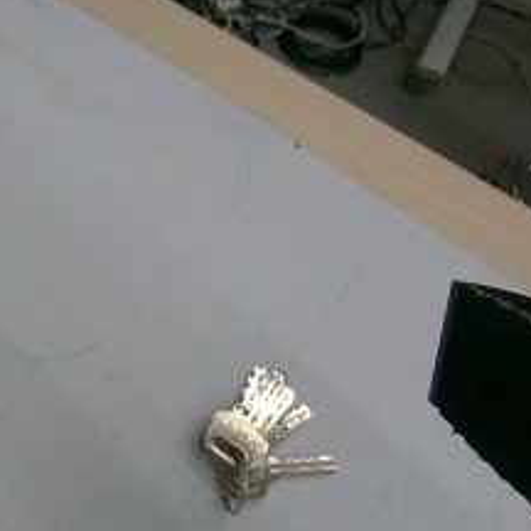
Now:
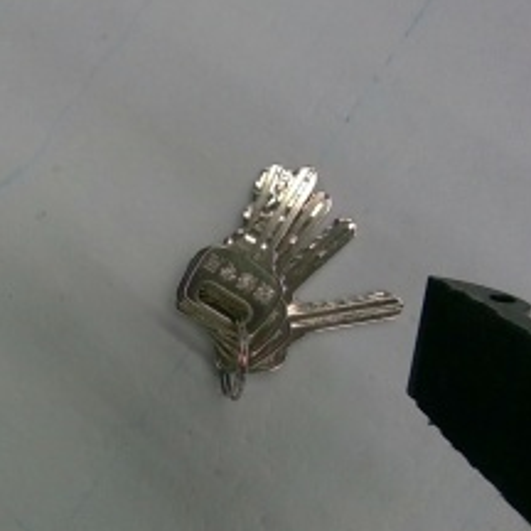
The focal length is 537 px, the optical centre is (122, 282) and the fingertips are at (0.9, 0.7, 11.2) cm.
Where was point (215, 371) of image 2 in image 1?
[219, 496]
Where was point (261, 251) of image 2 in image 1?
[254, 418]
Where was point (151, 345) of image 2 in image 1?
[176, 474]
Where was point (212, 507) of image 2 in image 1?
out of view
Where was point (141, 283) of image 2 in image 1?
[172, 431]
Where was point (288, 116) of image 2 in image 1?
[269, 337]
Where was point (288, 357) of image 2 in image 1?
[268, 492]
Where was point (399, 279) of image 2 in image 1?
[337, 447]
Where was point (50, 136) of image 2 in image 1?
[118, 325]
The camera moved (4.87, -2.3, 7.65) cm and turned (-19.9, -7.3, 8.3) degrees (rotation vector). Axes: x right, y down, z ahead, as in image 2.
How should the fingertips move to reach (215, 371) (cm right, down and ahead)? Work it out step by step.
In image 1: (219, 496)
Lens distortion: small
With the camera's turn undone = (219, 496) rotated by (19.9, 7.3, -8.3) degrees = (299, 283)
Parallax in y = 283 − 371 = -88 px
Pixels from centre = 283 − 282 = 1 px
Depth = (focal length × move down − pixels from centre × move ahead) ÷ parallax = (537 × (-2.3) − 1 × 7.65) ÷ (-88) = (-1235.1 − 7.65) ÷ (-88) = -1242.75 ÷ (-88) = 14.1 cm
Right of the camera = (x − centre x) × depth ÷ focal length = (215 − 122) × 14.1 ÷ 537 = 2.4 cm
Down from the camera = (y − centre y) × depth ÷ focal length = (371 − 282) × 14.1 ÷ 537 = 2.3 cm
From the fingertips = (right, down, depth) − fingertips = (2.4, 2.3, 14.1) − (0.9, 0.7, 11.2) = (1.5, 1.6, 2.9) cm
Between the fingers? no
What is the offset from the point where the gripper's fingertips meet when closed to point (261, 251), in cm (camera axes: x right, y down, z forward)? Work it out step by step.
In image 1: (254, 418)
Lens distortion: small
With the camera's turn undone = (254, 418) rotated by (19.9, 7.3, -8.3) degrees = (331, 205)
Parallax in x = 331 − 261 = 70 px
Pixels from centre = 331 − 122 = 209 px
Depth = (focal length × move right − pixels from centre × move ahead) ÷ parallax = (537 × 4.87 − 209 × 7.65) ÷ 70 = (2615.19 − 1598.85) ÷ 70 = 1016.34 ÷ 70 = 14.5 cm
Right of the camera = (x − centre x) × depth ÷ focal length = (261 − 122) × 14.5 ÷ 537 = 3.8 cm
Down from the camera = (y − centre y) × depth ÷ focal length = (251 − 282) × 14.5 ÷ 537 = -0.8 cm
From the fingertips = (right, down, depth) − fingertips = (3.8, -0.8, 14.5) − (0.9, 0.7, 11.2) = (2.9, -1.5, 3.3) cm
Between the fingers? no
